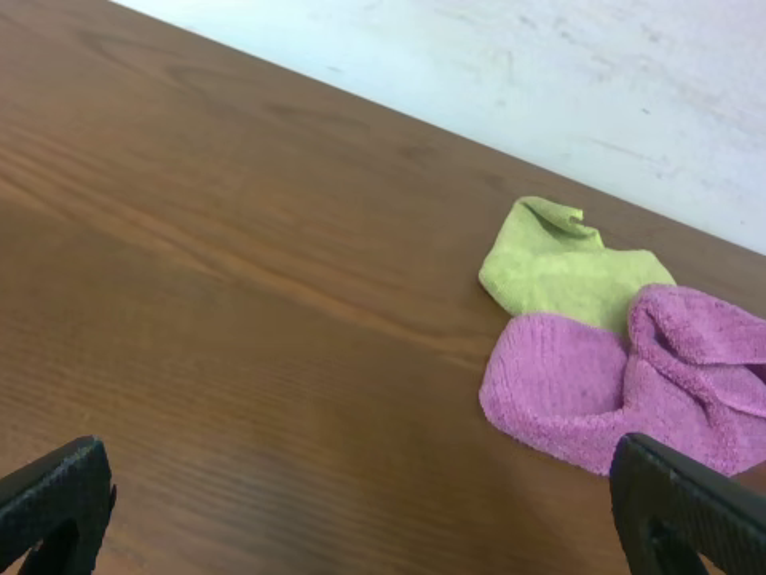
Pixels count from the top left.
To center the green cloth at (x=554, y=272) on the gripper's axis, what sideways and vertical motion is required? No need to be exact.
6 inches to the right and 3 inches down
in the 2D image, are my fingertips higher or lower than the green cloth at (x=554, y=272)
lower
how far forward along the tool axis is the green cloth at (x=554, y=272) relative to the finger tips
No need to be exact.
11 inches
